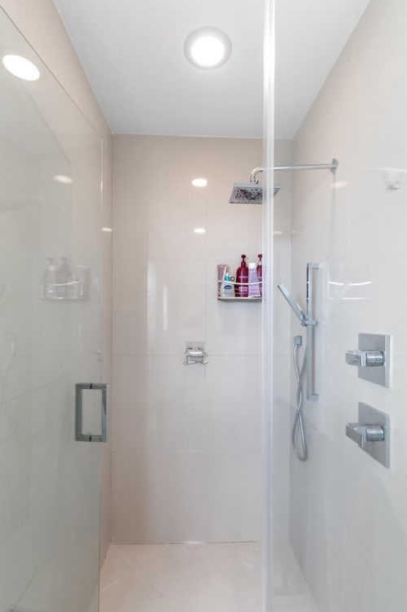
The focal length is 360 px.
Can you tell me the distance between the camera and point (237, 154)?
7.31 ft

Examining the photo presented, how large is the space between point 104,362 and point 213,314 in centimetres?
69

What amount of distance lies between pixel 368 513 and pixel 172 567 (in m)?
1.43

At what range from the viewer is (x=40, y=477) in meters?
1.02

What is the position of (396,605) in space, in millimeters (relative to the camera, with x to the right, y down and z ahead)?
(458, 709, 813)

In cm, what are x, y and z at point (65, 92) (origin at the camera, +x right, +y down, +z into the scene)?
(-46, -70, 123)

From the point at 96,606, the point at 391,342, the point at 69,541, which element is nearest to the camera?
the point at 391,342

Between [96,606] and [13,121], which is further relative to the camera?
[96,606]

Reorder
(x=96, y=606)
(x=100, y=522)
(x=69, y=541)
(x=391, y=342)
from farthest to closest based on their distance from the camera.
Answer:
1. (x=100, y=522)
2. (x=96, y=606)
3. (x=69, y=541)
4. (x=391, y=342)

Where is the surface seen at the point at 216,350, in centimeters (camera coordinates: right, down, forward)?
(8, 27, 216)

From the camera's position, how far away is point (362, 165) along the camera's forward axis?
95cm

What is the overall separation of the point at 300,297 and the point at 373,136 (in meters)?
0.45

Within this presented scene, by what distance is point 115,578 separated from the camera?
1.78 metres

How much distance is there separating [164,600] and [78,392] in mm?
1183

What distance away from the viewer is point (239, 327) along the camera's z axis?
2171 millimetres

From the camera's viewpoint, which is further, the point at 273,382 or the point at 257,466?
the point at 257,466

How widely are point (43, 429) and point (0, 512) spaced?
0.25m

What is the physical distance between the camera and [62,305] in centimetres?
117

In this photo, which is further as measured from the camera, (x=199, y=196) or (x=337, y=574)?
(x=199, y=196)

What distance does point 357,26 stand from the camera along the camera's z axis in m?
1.12

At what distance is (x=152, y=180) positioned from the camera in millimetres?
2196

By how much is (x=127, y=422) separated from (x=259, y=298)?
42.5 inches

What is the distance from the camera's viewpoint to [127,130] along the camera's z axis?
2180mm
